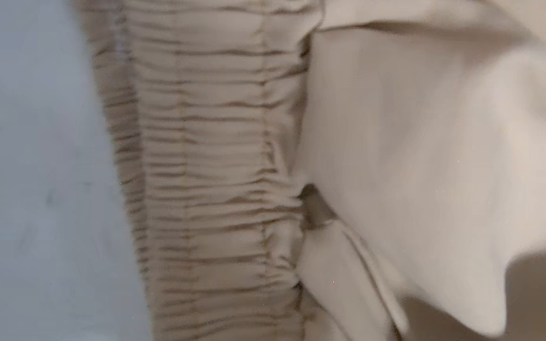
1. Which has more distance from the camera: the point at column 40, row 220 or the point at column 314, row 15? Reply in plain English.
The point at column 40, row 220 is the farther one.
2. Judging from the image, how far is the point at column 40, row 220 from the point at column 412, row 24? Reply in plain English.
Estimated: 10.7 centimetres.
3. From this vantage point, how far off is the point at column 201, row 124? Reply in plain English.
About 10.2 centimetres from the camera.
4. From the camera's point of view, is the point at column 6, row 171 or the point at column 491, row 66 farther away? Reply in plain English.
Farther: the point at column 6, row 171
5. Please report the distance between the lens and the point at column 280, row 144. Reply in plain English.
10.3 centimetres, roughly.
6. camera to the point at column 412, row 24 distance pls
Reply in plain English.
Approximately 9.5 centimetres.
